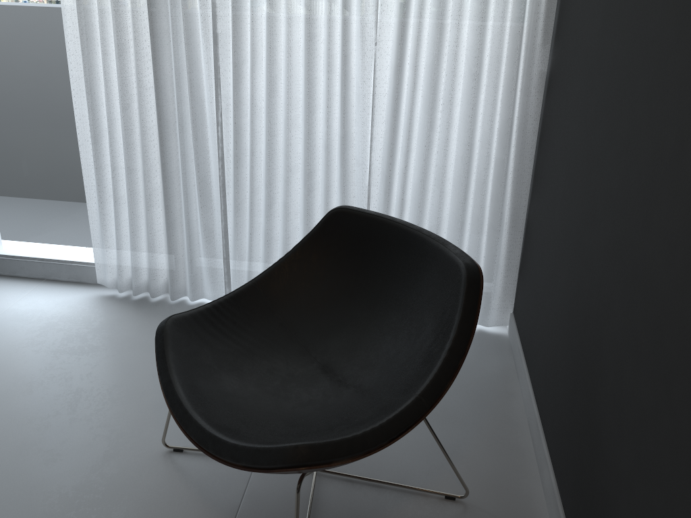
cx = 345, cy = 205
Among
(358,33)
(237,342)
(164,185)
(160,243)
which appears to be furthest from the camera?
(160,243)

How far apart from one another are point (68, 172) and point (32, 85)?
0.40 metres

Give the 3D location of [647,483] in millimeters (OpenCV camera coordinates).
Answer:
(535, 493, 1057)

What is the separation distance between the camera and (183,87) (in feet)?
7.74

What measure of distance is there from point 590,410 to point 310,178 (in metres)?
1.35

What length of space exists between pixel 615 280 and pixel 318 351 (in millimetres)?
887

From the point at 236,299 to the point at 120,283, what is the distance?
3.51 ft

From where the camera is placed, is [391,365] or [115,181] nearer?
[391,365]

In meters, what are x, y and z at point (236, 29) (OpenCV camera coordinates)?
(-0.40, -0.65, 2.19)

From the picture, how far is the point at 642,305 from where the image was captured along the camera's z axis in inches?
44.8

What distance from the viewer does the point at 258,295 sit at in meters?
1.89

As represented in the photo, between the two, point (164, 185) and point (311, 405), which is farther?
point (164, 185)

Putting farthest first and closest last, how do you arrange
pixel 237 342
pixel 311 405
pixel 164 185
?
pixel 164 185 > pixel 237 342 > pixel 311 405

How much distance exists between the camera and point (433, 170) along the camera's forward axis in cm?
235

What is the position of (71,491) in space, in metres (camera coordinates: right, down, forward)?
(-0.77, 0.81, 1.68)

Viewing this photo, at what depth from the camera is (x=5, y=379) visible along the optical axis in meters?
2.13

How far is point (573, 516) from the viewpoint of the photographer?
1.46 metres

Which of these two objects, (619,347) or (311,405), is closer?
(619,347)

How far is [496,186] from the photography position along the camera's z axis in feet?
7.61

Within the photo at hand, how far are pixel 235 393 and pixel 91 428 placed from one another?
62 centimetres

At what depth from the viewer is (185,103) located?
2382 millimetres

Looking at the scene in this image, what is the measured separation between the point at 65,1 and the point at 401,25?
4.23 feet

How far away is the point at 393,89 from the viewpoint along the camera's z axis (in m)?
2.22
